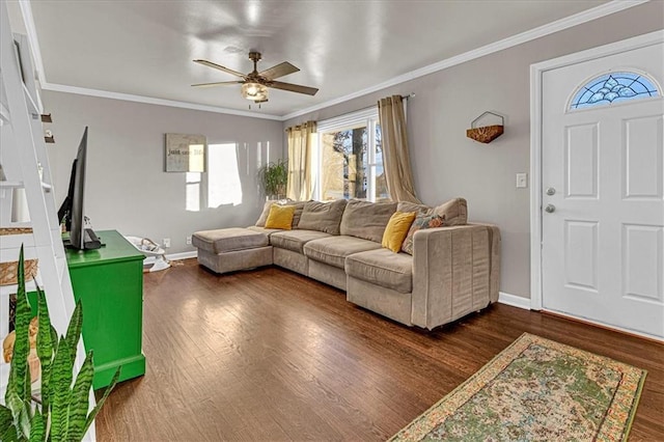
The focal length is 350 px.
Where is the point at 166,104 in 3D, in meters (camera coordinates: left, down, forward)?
(2.41, -1.70, 5.10)

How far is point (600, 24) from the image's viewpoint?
102 inches

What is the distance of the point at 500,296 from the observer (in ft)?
10.8

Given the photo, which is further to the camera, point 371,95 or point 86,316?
point 371,95

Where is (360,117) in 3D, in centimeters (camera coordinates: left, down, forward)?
(-39, -140, 474)

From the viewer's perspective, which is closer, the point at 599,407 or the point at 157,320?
the point at 599,407

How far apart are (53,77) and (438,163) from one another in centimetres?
446

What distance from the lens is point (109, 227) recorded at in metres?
4.73

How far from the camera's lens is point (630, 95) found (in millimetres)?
2510

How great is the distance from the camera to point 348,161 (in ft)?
16.8

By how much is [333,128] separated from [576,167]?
3.26 metres

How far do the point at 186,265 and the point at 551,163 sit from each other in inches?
177

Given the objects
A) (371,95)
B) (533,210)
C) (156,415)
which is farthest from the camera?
(371,95)

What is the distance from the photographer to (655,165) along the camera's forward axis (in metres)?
2.42

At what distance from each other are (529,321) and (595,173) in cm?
126

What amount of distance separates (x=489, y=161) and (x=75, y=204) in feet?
10.7

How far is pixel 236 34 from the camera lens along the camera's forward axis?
2924mm

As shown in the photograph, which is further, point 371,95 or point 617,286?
point 371,95

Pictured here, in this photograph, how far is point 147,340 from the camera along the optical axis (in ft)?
8.10

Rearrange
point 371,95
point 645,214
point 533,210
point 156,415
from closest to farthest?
point 156,415, point 645,214, point 533,210, point 371,95

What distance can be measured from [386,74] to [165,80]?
2612 millimetres

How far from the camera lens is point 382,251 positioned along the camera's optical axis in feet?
10.5

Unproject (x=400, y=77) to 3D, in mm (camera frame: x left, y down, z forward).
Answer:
(-798, -1662, 4047)
